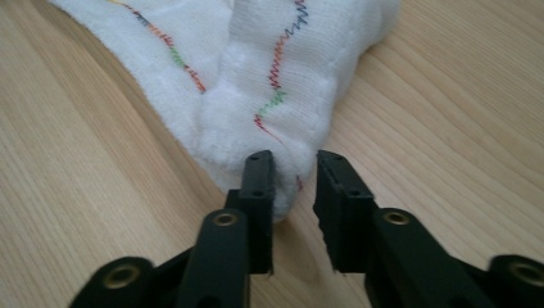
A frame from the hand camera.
[request] How far off is the cloth seen at (282, 84) from whoever took this picture, in m?
[reply] The camera is 0.114 meters from the cloth seen at (282, 84).
[request] How far off is point (393, 71) from whoever took this picture, in m?
[reply] The camera is 0.168 meters from point (393, 71).
[request] How far off is point (112, 67) from whoever took this picture, in m?
[reply] The camera is 0.154 meters from point (112, 67).
